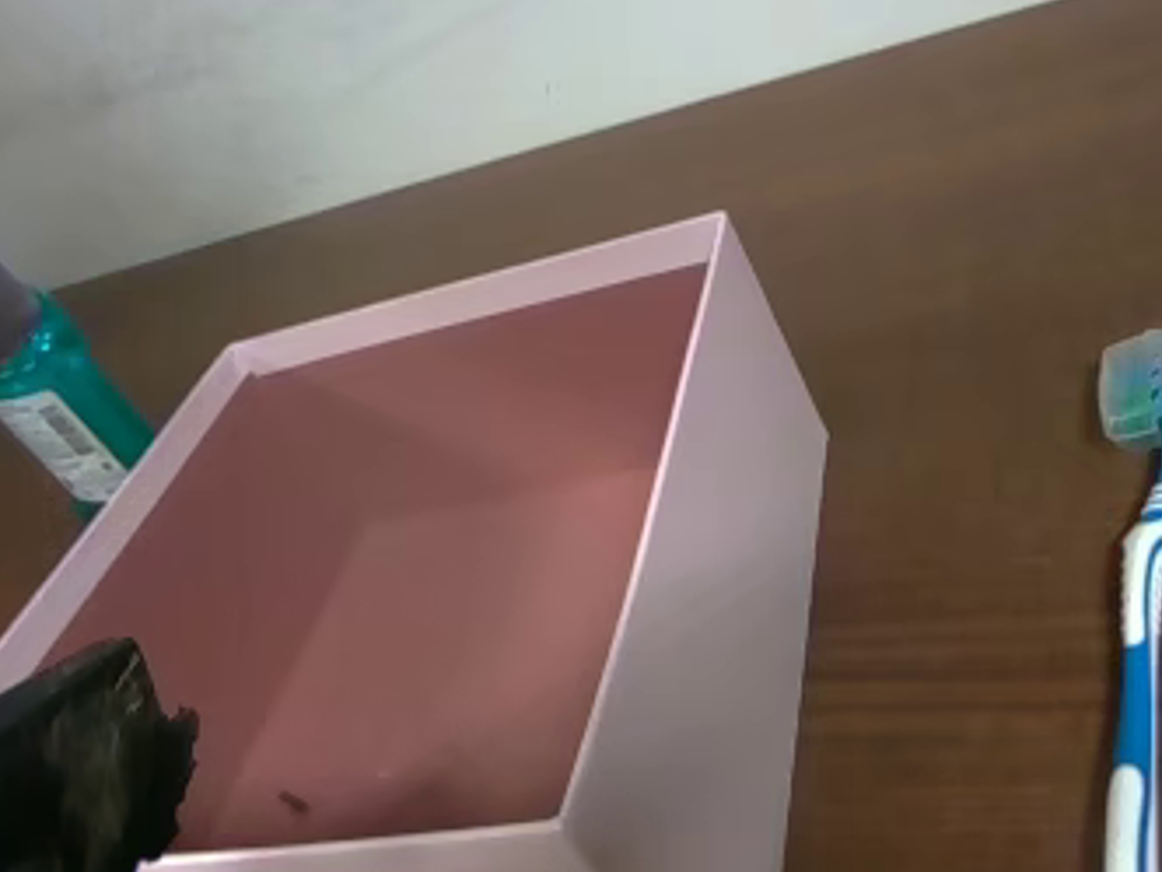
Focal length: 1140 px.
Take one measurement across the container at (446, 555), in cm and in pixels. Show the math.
Real span ≈ 21.8 cm
Opposite edges: (57, 567), (810, 567)
Apparent span = 810 - 57 = 753 px
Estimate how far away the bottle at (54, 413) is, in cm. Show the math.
Real span ≈ 4.4 cm
Opposite edges: (22, 442), (104, 371)
Apparent span = √((104 - 22)² + (442 - 371)²) = 108 px
Distance = focal length · real span / apparent span = 1140 · 4.4 / 108 = 46.4 cm
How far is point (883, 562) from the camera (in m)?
0.33
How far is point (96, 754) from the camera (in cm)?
7.9
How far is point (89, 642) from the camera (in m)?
0.32
